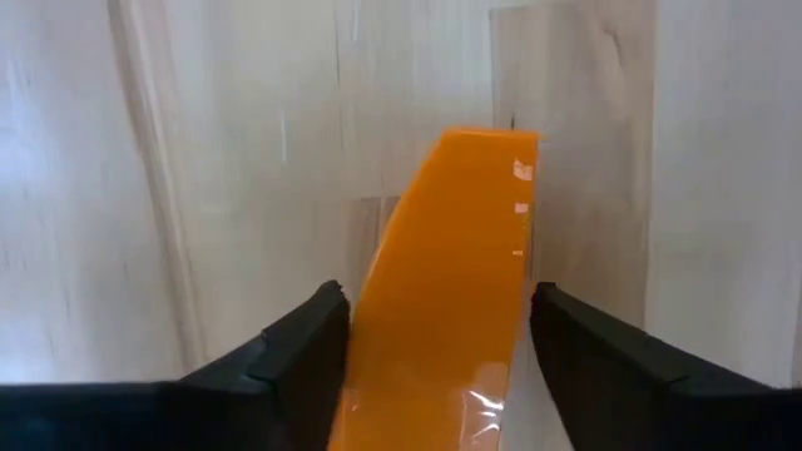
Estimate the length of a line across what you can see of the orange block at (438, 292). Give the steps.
Actual size ≈ 3.4 cm
Edge pixels: (367, 279), (522, 308)
Apparent size = √((522 - 367)² + (308 - 279)²) = 158 px
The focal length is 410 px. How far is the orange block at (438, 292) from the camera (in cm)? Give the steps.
Distance from the camera = focal length × actual size / apparent size = 410 × 3.4 / 158 = 8.8 cm
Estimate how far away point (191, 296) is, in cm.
12.4
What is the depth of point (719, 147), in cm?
10.9
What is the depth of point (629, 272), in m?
0.117
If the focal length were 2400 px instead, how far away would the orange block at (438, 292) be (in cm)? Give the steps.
Distance from the camera = focal length × actual size / apparent size = 2400 × 3.4 / 158 = 51.6 cm
